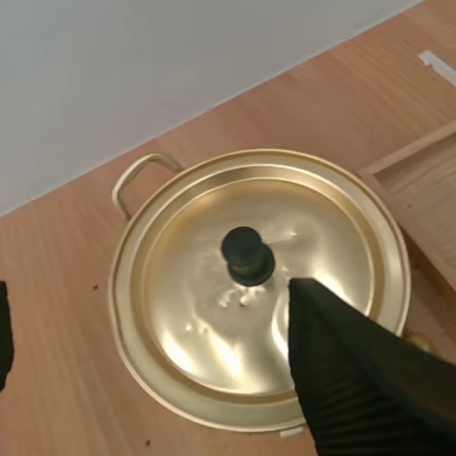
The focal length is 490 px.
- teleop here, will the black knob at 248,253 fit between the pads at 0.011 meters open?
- no
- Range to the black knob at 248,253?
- 25.5 centimeters
